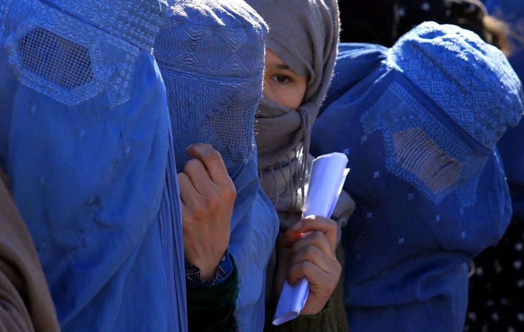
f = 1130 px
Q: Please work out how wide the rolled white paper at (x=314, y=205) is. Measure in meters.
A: about 0.05 metres
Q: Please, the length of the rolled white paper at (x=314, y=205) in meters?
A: about 0.30 metres
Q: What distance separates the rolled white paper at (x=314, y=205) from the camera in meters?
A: about 1.92 metres
